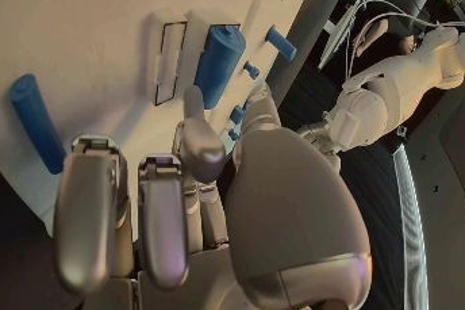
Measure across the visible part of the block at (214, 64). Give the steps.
True size ≈ 3.0 cm
Edge pixels: (199, 59), (235, 71)
Size in the image = √((235 - 199)² + (71 - 59)²) = 38 px
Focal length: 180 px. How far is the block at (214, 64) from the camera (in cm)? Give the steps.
Depth = focal length × true size / size in the image = 180 × 3.0 / 38 = 14.2 cm
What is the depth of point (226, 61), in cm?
13.3
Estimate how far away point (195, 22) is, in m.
0.113
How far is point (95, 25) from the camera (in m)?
0.071
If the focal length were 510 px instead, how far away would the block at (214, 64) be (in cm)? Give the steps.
Depth = focal length × true size / size in the image = 510 × 3.0 / 38 = 40.3 cm
